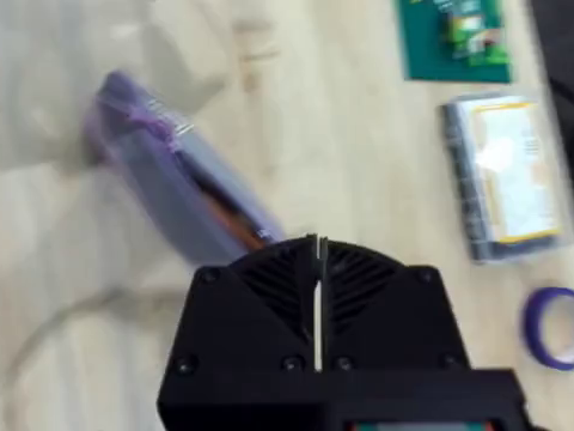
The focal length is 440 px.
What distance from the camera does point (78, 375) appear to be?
1.271ft

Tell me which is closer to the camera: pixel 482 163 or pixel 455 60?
pixel 482 163

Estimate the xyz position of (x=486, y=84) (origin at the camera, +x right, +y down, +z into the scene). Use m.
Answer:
(0.253, -0.167, 0.538)

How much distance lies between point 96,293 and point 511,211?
1.440ft

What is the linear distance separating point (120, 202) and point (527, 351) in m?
0.489

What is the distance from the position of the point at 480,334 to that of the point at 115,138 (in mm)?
440

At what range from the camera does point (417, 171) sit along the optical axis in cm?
49.9

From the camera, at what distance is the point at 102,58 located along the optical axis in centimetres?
41.7

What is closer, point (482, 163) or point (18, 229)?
point (18, 229)

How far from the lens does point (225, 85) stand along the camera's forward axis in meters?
0.447

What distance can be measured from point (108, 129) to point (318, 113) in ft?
0.694

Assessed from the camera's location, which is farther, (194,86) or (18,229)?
(194,86)

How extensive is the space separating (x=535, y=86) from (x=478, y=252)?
0.252 meters

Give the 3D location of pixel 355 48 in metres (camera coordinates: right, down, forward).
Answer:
(0.079, -0.191, 0.494)

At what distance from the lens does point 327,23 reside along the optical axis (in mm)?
487

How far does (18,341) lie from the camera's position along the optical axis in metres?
0.378

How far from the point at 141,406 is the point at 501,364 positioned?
1.298ft

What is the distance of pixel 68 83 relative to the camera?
0.407m

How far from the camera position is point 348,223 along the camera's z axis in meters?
0.469

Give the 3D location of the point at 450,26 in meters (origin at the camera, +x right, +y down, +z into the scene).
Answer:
(0.197, -0.228, 0.514)

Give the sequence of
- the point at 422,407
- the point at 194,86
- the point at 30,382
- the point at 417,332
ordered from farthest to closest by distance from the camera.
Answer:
1. the point at 194,86
2. the point at 30,382
3. the point at 417,332
4. the point at 422,407

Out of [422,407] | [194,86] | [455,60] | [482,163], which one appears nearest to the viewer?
[422,407]

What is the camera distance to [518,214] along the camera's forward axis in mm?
488
